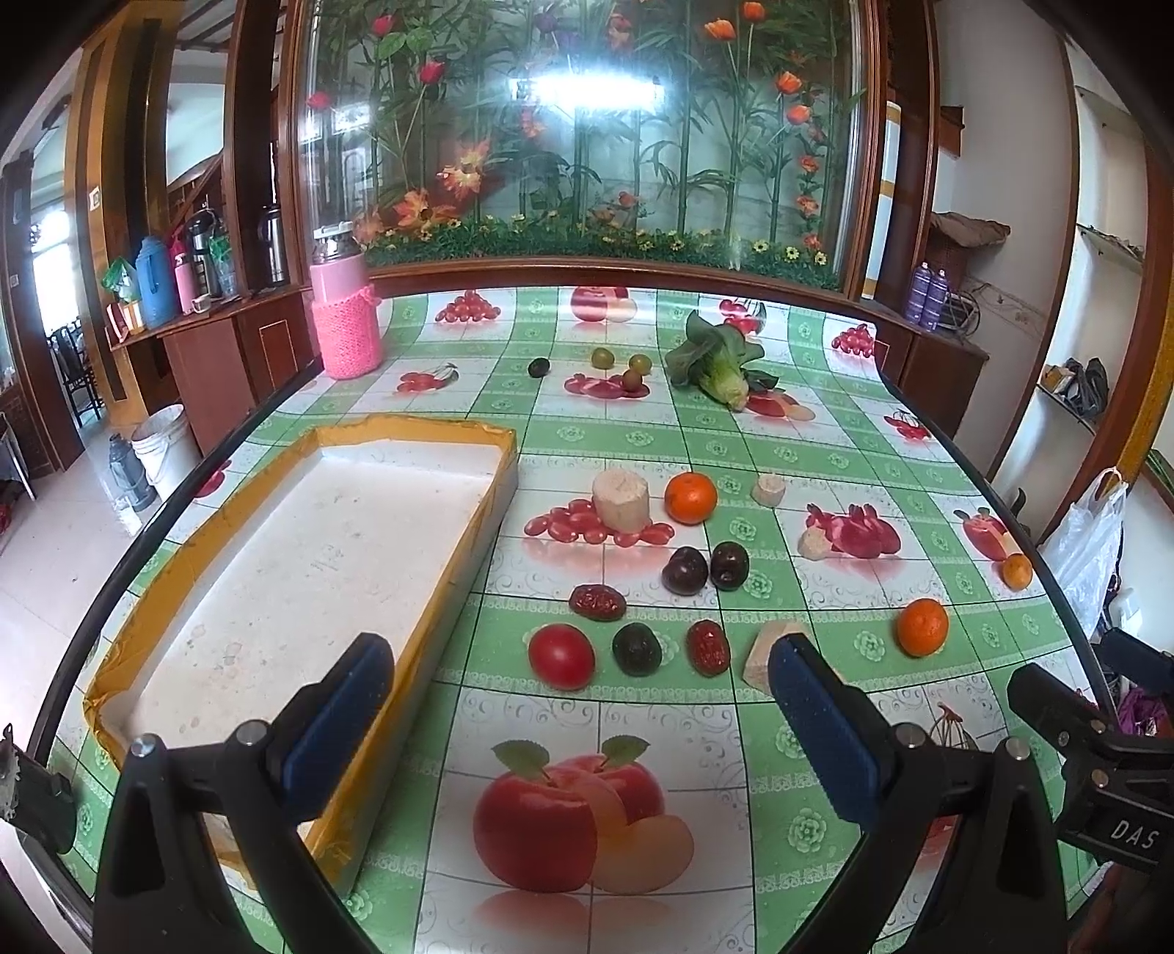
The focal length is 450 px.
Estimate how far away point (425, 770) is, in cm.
16.6
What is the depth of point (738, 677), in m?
0.211
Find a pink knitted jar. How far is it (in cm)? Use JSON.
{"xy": [345, 323], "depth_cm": 42.8}
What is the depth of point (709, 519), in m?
0.303
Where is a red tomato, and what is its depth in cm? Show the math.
Location: (562, 655)
Opposite edges: (528, 657), (595, 657)
Apparent size = 595 − 528 = 67 px
Actual size ≈ 3.0 cm
Depth = focal length × actual size ÷ apparent size = 450 × 3.0 ÷ 67 = 20.1 cm
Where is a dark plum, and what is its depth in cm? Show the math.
Location: (637, 650)
Opposite edges: (615, 661), (658, 640)
Apparent size = √((658 − 615)² + (661 − 640)²) = 48 px
Actual size ≈ 2.3 cm
Depth = focal length × actual size ÷ apparent size = 450 × 2.3 ÷ 48 = 21.6 cm
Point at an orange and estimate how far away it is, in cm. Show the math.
Location: (690, 498)
Opposite edges: (691, 471), (691, 525)
Apparent size = 525 − 471 = 54 px
Actual size ≈ 3.6 cm
Depth = focal length × actual size ÷ apparent size = 450 × 3.6 ÷ 54 = 30.0 cm
